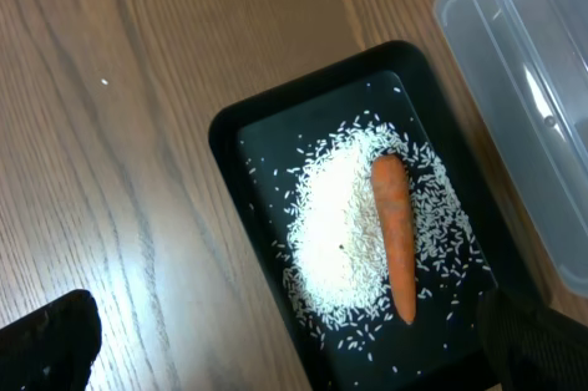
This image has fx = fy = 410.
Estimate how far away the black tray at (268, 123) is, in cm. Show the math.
Real size ~ 20.0 cm
Edge pixels: (270, 285), (487, 192)
Size in the image = sqrt((487 - 270)**2 + (285 - 192)**2) = 236 px
Depth = focal length * real size / size in the image = 410 * 20.0 / 236 = 34.7 cm
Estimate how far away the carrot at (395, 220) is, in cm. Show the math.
Real size ~ 13.8 cm
Edge pixels: (386, 155), (410, 321)
Size in the image = sqrt((410 - 386)**2 + (321 - 155)**2) = 168 px
Depth = focal length * real size / size in the image = 410 * 13.8 / 168 = 33.7 cm
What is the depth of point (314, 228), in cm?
34.1
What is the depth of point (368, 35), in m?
0.370
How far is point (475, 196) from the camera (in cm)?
34.6
